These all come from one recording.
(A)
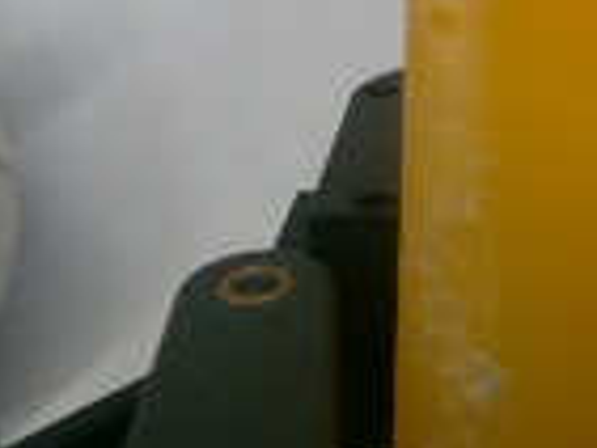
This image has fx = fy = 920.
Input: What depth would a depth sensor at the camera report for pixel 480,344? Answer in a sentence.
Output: The distance between the camera and pixel 480,344 comes out to 72 mm.
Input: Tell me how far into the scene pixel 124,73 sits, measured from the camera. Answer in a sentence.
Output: From the viewpoint of this photo, pixel 124,73 is 228 mm away.
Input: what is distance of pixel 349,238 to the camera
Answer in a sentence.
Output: Relative to the camera, pixel 349,238 sits at a depth of 86 mm.
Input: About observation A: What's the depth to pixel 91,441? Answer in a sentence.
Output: From where the picture was taken, pixel 91,441 is about 80 mm away.
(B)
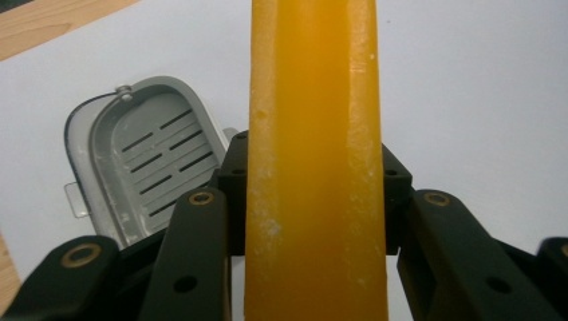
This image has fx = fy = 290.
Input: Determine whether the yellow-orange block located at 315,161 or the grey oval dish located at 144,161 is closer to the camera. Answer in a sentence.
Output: Of the yellow-orange block located at 315,161 and the grey oval dish located at 144,161, the lower depth value goes to the yellow-orange block.
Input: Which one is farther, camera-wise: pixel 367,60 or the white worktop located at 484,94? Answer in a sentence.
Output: Between pixel 367,60 and the white worktop located at 484,94, the object deeper in the scene is the white worktop located at 484,94.
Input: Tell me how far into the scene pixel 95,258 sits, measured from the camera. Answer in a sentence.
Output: Measured from the camera, pixel 95,258 is 58 mm away.
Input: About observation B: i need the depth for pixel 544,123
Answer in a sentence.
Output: From the lens, pixel 544,123 is about 257 mm away.
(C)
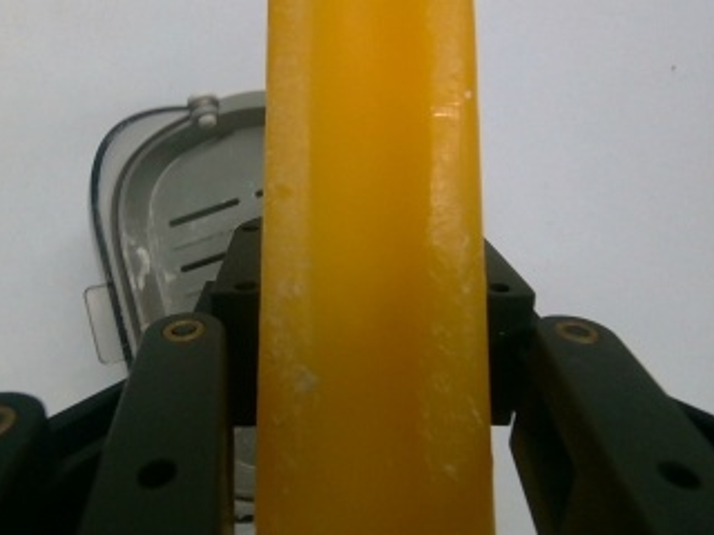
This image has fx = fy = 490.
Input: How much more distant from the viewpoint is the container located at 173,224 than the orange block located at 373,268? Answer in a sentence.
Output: The range offset of the container located at 173,224 beyond the orange block located at 373,268 is 86 mm.
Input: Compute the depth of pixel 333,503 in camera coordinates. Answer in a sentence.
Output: The range from the camera to pixel 333,503 is 69 mm.
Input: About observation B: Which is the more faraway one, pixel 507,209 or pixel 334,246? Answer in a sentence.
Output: As for pixel 507,209 and pixel 334,246, the farther away is pixel 507,209.
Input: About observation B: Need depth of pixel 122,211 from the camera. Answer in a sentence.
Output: As far as I can tell, pixel 122,211 is 186 mm from the camera.
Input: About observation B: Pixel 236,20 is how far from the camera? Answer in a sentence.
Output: Pixel 236,20 is at a depth of 255 mm.
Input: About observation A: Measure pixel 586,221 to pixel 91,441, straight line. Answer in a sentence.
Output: Measured point to point, pixel 586,221 and pixel 91,441 are 43 mm apart.
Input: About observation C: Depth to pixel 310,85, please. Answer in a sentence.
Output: Seen from the camera, pixel 310,85 lies at a depth of 76 mm.
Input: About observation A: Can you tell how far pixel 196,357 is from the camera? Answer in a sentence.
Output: The distance between the lens and pixel 196,357 is 74 mm.
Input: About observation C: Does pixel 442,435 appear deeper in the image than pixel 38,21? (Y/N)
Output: N
